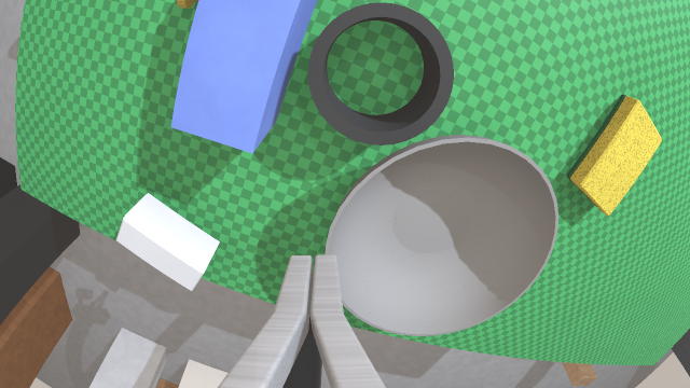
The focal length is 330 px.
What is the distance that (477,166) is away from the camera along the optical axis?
0.265 meters

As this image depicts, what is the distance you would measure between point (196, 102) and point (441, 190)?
21.1cm

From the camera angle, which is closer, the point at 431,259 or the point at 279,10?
the point at 279,10

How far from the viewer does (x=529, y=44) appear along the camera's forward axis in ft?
0.742

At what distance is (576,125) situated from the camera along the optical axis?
0.844 feet

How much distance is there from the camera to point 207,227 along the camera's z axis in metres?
0.310

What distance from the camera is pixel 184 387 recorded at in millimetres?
1521

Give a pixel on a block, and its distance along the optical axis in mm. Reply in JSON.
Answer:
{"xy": [238, 68], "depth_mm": 170}

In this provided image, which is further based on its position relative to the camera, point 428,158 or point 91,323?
point 91,323

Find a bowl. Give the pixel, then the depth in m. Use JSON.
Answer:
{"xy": [442, 235], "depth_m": 0.308}

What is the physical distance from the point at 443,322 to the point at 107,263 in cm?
170.0

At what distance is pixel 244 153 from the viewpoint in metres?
0.274

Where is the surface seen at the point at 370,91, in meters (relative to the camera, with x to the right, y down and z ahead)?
(0.020, -0.081, 0.250)

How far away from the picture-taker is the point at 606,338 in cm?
43.0

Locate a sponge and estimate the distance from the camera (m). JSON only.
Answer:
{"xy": [616, 154], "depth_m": 0.241}

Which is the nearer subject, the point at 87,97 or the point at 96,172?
the point at 87,97

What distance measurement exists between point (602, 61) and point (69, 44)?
511 mm

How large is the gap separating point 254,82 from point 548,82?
24.2 centimetres

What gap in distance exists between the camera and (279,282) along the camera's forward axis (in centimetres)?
34.2

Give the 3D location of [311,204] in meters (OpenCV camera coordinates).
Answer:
(-0.031, 0.009, 0.297)
